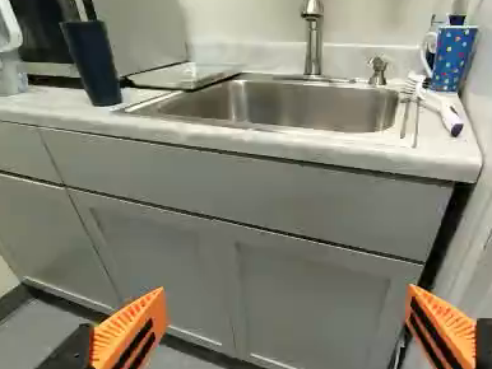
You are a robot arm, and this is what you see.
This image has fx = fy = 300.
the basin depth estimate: 38 inches
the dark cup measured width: 3 inches
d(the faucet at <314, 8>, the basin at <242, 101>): 13 inches
